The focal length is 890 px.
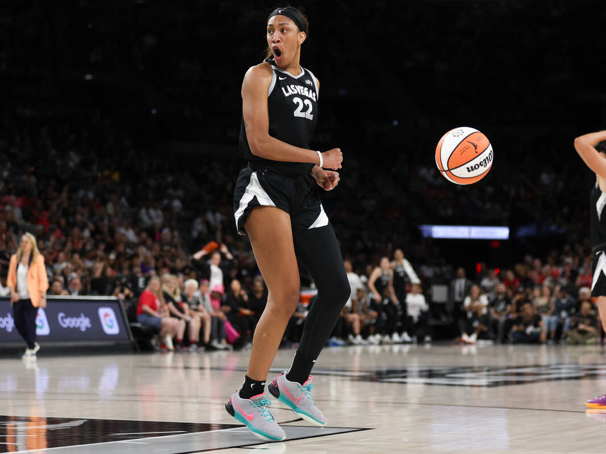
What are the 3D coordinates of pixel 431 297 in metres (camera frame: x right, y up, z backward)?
(3.34, -1.84, -23.13)

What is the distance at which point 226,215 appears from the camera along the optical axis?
968 inches

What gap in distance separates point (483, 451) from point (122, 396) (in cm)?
378

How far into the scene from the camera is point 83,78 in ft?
86.9

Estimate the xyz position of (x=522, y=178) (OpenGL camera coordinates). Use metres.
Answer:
(7.30, 1.61, -29.51)

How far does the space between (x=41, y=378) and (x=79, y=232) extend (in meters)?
9.80

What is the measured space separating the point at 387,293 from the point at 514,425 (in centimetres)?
1457

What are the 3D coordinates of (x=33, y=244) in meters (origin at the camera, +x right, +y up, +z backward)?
(-4.10, -0.27, -13.61)

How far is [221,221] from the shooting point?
23701mm

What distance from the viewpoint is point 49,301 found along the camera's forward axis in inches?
575

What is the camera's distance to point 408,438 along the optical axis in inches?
182

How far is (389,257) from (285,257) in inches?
812

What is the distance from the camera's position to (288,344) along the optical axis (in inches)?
714

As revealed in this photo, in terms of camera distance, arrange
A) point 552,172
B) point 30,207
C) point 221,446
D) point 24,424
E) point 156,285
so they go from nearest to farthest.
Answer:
point 221,446 → point 24,424 → point 156,285 → point 30,207 → point 552,172

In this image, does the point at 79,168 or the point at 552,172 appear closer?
the point at 79,168

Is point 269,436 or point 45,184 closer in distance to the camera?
point 269,436

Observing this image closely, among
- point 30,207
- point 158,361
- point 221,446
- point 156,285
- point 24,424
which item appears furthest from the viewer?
point 30,207

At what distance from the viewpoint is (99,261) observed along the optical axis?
17.3 m

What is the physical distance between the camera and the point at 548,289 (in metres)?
20.6

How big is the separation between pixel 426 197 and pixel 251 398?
81.7 feet

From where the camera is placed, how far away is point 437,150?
6.51 meters

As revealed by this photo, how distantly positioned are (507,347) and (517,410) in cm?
1213

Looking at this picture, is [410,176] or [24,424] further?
[410,176]
